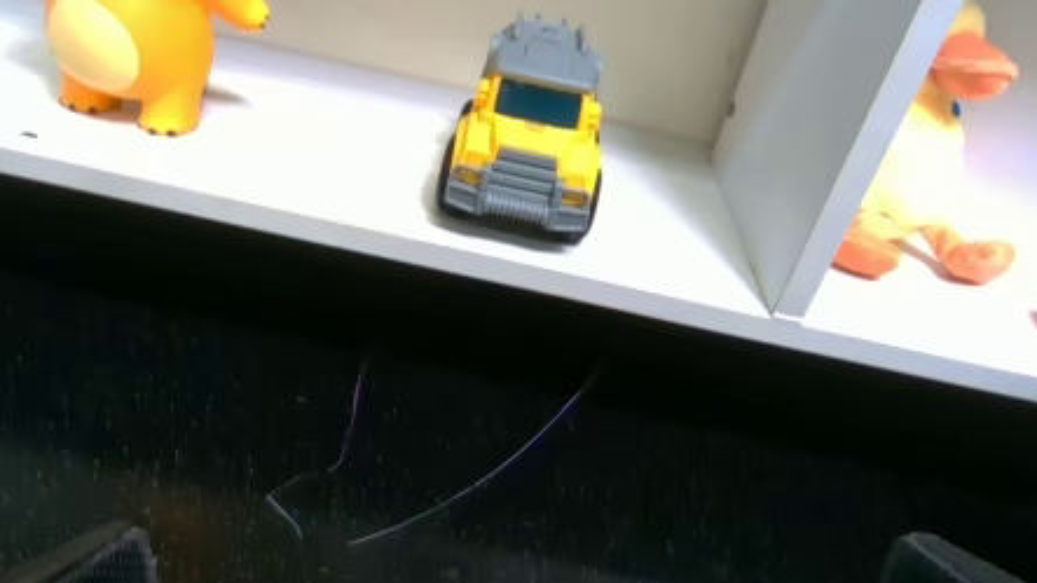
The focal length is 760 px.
If the soft duck @ (921, 174) and the truck @ (520, 169) swapped places, on which side of the soft duck @ (921, 174) would the truck @ (520, 169) then be in the image, right or left? Format: JSON
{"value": "right"}

Panning a tight window horizontally from the truck @ (520, 169) toward the soft duck @ (921, 174): is that a pan to the left or right? Format: JSON
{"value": "right"}

